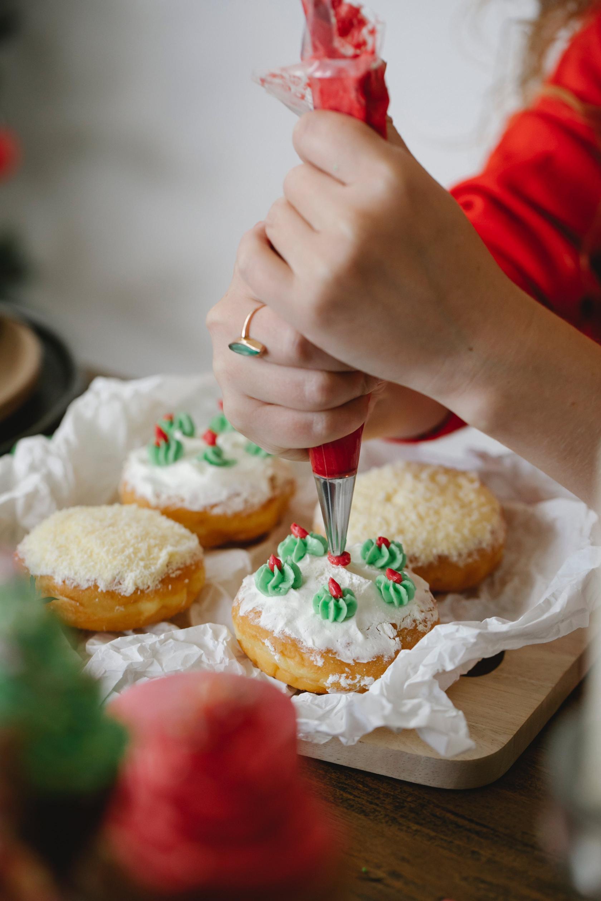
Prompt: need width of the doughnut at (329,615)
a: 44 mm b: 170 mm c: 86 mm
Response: c: 86 mm

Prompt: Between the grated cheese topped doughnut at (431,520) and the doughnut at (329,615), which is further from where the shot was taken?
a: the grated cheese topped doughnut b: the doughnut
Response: a: the grated cheese topped doughnut

